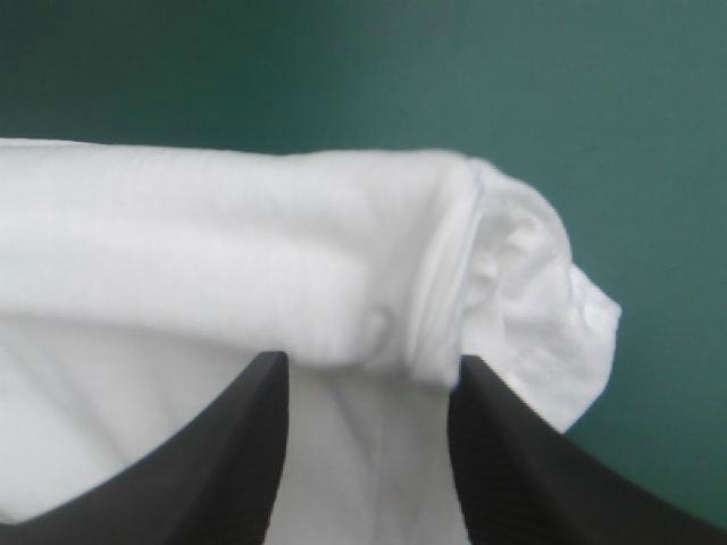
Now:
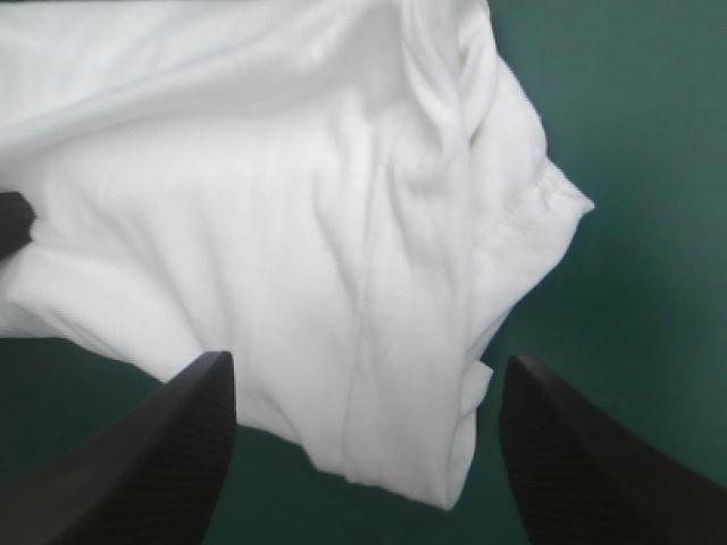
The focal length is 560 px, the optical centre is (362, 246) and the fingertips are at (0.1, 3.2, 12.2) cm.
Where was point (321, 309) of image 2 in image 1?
[325, 462]
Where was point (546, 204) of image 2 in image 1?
[585, 325]
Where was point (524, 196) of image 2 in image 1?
[564, 321]
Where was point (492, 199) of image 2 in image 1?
[527, 316]
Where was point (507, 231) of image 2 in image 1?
[545, 355]
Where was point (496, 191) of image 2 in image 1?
[533, 312]
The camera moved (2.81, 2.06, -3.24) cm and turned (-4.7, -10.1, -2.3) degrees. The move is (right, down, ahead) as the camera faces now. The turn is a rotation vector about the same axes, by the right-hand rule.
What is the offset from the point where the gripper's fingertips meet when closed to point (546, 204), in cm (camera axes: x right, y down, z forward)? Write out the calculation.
In image 1: (585, 325)
Lens distortion: small
Corrected for the turn = (585, 325) rotated by (4.7, 10.1, 2.3) degrees = (704, 295)
Disparity in x = 704 − 546 = 158 px
Pixels from centre = 704 − 362 = 342 px
Depth = (focal length × move right − pixels from centre × move ahead) ÷ disparity = (560 × 2.81 − 342 × (-3.24)) ÷ 158 = (1573.6 − (-1108.08)) ÷ 158 = 2681.68 ÷ 158 = 17.0 cm
Right of the camera = (x − centre x) × depth ÷ focal length = (546 − 362) × 17.0 ÷ 560 = 5.6 cm
Down from the camera = (y − centre y) × depth ÷ focal length = (204 − 246) × 17.0 ÷ 560 = -1.3 cm
From the fingertips = (right, down, depth) − fingertips = (5.6, -1.3, 17.0) − (0.1, 3.2, 12.2) = (5.5, -4.5, 4.8) cm
Between the fingers? no
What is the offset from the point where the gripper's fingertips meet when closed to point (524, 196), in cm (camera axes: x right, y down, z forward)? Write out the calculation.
In image 1: (564, 321)
Lens distortion: small
Corrected for the turn = (564, 321) rotated by (4.7, 10.1, 2.3) degrees = (679, 290)
Disparity in x = 679 − 524 = 155 px
Pixels from centre = 679 − 362 = 317 px
Depth = (focal length × move right − pixels from centre × move ahead) ÷ disparity = (560 × 2.81 − 317 × (-3.24)) ÷ 155 = (1573.6 − (-1027.08)) ÷ 155 = 2600.68 ÷ 155 = 16.8 cm
Right of the camera = (x − centre x) × depth ÷ focal length = (524 − 362) × 16.8 ÷ 560 = 4.9 cm
Down from the camera = (y − centre y) × depth ÷ focal length = (196 − 246) × 16.8 ÷ 560 = -1.5 cm
From the fingertips = (right, down, depth) − fingertips = (4.9, -1.5, 16.8) − (0.1, 3.2, 12.2) = (4.8, -4.7, 4.6) cm
Between the fingers? no
